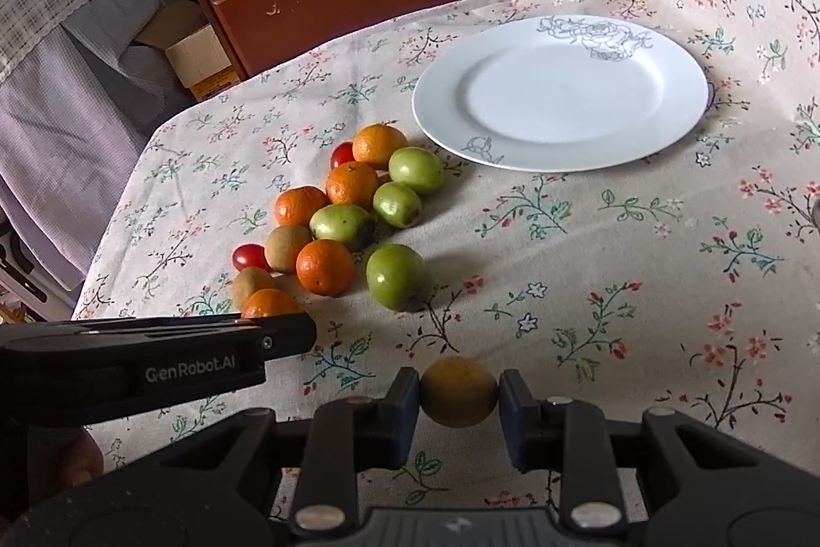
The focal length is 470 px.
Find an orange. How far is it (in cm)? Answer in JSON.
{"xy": [325, 264], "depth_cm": 22.4}
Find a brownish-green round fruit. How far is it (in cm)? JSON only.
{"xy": [458, 387], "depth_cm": 13.5}
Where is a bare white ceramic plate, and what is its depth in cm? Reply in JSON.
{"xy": [545, 94], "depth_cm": 30.1}
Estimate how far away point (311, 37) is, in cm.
42.2
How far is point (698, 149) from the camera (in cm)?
23.7
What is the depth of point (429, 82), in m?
0.321
